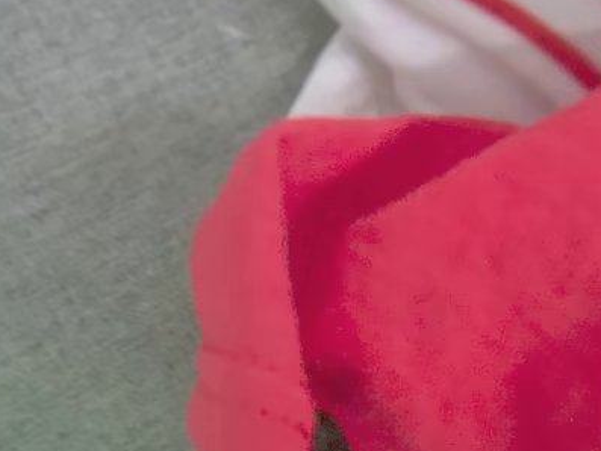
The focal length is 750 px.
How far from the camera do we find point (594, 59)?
0.109 metres

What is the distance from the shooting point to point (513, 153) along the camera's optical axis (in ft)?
0.310

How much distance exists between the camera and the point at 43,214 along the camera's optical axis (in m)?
0.122

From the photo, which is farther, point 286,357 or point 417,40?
point 417,40

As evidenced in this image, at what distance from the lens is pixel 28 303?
120 mm

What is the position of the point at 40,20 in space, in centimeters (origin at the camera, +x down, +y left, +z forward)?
(-3.3, 4.3, 12.5)

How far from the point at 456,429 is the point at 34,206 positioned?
0.075 m

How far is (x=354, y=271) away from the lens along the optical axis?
0.095m

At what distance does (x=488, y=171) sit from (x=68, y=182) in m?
0.068

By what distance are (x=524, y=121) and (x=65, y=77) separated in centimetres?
7.4

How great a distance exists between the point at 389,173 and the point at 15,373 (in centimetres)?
6.8

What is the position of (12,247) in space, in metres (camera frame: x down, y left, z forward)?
(0.004, 0.047, 0.121)

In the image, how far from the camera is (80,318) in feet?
0.398

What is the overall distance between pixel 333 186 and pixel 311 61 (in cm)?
3.9

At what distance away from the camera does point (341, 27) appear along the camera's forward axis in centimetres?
12.9

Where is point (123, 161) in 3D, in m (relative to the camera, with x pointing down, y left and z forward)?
(-0.010, 0.029, 0.125)

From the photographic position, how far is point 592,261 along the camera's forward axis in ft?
0.301

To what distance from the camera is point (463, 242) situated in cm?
9.4
